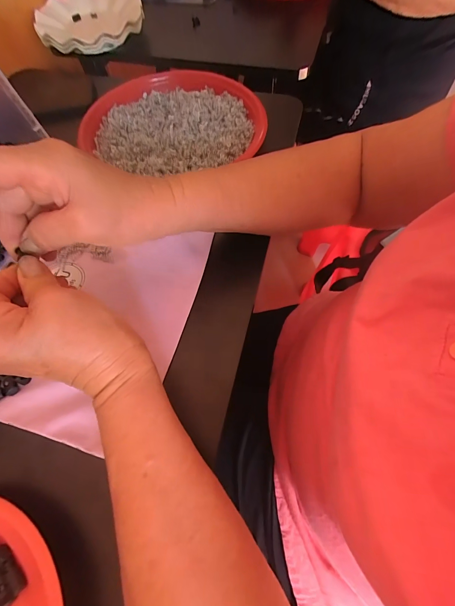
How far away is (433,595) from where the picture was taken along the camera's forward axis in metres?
0.128

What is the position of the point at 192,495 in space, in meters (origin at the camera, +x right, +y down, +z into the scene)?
(-0.021, 0.113, 0.175)

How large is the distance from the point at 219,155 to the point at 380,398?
0.331 meters

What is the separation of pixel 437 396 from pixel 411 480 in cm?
4.5

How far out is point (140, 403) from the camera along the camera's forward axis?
0.615 ft

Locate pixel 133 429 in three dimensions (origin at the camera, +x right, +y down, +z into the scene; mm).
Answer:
(-57, 77, 181)

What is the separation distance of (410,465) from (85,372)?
0.190 metres

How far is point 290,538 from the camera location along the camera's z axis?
304 mm

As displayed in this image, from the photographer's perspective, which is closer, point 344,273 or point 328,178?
point 328,178

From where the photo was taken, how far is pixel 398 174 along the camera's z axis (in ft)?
0.865

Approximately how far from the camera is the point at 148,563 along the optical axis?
0.513 feet

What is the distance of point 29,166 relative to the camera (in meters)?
0.179

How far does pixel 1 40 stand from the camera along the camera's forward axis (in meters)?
0.525

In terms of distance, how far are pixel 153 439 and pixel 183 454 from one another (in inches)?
0.82

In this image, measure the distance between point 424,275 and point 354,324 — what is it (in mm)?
55

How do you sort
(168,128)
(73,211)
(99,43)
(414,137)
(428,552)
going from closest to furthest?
(428,552)
(73,211)
(414,137)
(168,128)
(99,43)

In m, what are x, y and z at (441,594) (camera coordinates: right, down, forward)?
(0.091, 0.124, 0.127)

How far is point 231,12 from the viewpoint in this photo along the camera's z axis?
62.2 centimetres

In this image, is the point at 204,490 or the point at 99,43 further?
the point at 99,43

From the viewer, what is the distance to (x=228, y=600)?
0.498 ft

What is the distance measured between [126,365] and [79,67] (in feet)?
2.212

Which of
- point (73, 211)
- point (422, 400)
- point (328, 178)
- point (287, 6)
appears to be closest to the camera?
point (422, 400)

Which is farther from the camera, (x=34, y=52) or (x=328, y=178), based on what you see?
(x=34, y=52)
